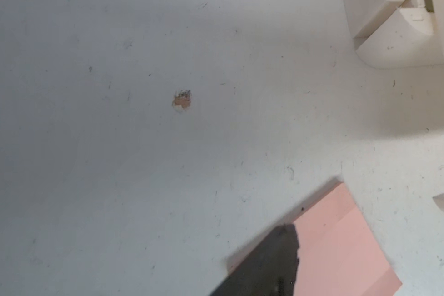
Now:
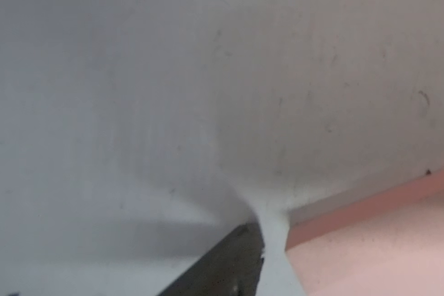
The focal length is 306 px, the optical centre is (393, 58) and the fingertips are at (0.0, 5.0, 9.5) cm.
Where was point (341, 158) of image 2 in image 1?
[253, 216]
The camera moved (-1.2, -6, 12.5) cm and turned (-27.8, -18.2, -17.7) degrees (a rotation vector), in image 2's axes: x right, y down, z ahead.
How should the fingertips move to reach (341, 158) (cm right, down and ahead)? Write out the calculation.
Match in image 1: (253, 216)
Lens distortion: small, but non-square pixels can throw off triangulation
Depth ≈ 9.7 cm
Right of the camera ≈ -1.7 cm
Down from the camera ≈ 3.0 cm
Offset = (right, down, depth) - fingertips = (-1.7, 3.0, 9.7) - (0.0, 5.0, 9.5) = (-1.7, -2.0, 0.2) cm
Would closing now pinch that exact spot? maybe
